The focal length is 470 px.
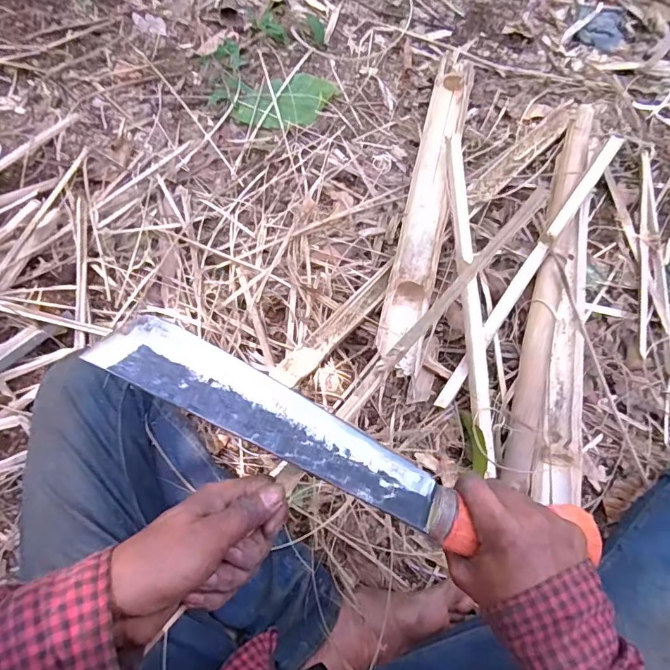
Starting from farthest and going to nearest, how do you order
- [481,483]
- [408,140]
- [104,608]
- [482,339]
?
[408,140] > [482,339] > [481,483] > [104,608]

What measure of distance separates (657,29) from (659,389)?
74.2 cm

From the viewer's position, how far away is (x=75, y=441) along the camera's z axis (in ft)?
1.45

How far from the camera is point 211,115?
30.76 inches

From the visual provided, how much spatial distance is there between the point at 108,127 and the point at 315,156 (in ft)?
1.15

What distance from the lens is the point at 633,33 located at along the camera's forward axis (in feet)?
2.99

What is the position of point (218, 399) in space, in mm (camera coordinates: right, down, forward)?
(-74, 41, 299)

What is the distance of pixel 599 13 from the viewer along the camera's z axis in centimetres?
93.3

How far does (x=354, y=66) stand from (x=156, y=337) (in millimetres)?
729

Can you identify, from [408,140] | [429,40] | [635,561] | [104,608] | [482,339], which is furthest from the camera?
[429,40]

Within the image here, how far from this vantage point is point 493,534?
1.004 ft

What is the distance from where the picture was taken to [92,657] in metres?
0.23

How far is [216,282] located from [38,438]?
288 mm

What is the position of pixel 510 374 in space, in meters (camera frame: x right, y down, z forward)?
(0.233, 0.053, 0.629)

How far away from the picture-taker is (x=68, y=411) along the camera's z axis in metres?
0.45

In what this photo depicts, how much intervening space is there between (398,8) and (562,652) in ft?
3.43

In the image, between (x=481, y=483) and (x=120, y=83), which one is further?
(x=120, y=83)

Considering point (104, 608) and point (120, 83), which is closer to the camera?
point (104, 608)

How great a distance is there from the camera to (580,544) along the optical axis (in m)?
0.32

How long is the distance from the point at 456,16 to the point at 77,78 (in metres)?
0.71

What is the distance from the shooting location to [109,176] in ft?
2.38

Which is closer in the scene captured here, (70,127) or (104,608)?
(104,608)

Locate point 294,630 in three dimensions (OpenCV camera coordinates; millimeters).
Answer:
(-39, 285, 456)
